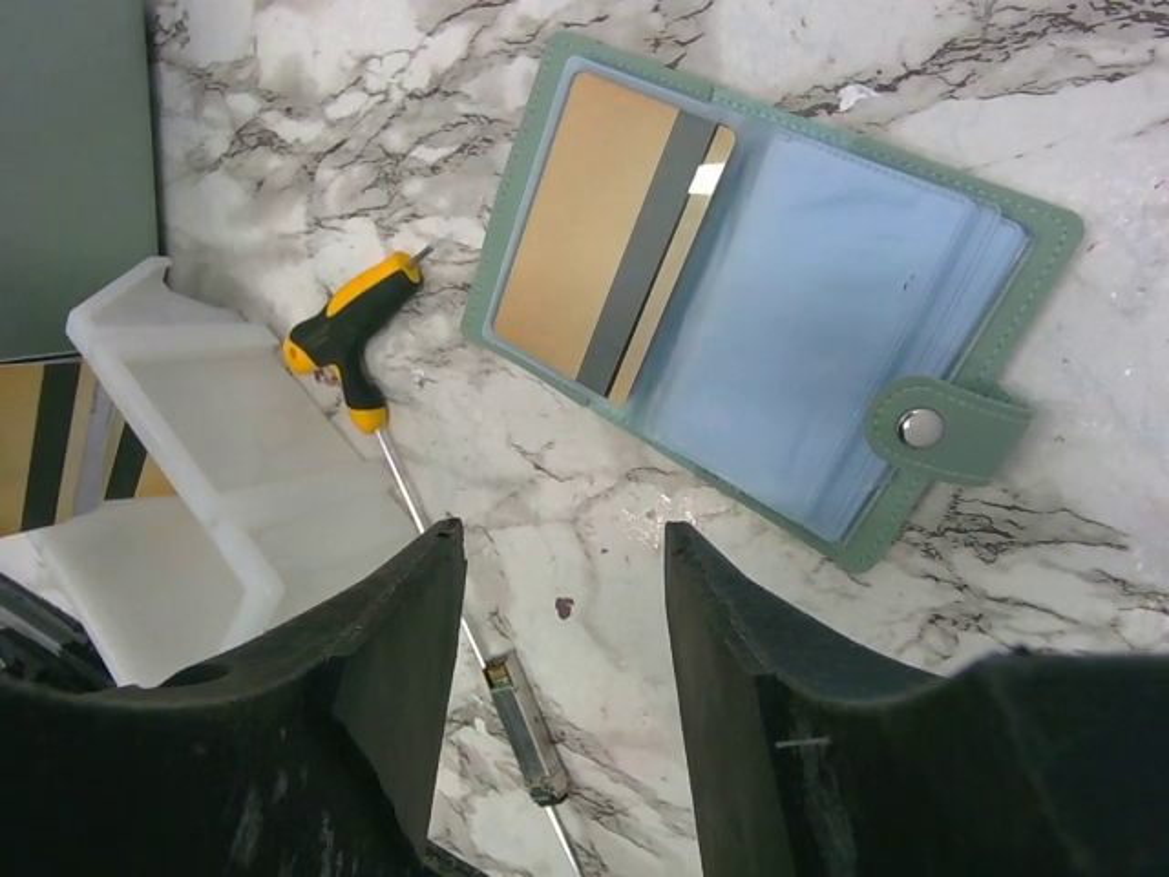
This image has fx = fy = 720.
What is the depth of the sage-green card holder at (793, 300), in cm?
21.1
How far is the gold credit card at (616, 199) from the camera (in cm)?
21.3
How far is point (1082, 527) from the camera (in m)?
0.175
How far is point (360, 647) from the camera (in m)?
0.084
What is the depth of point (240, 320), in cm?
32.2
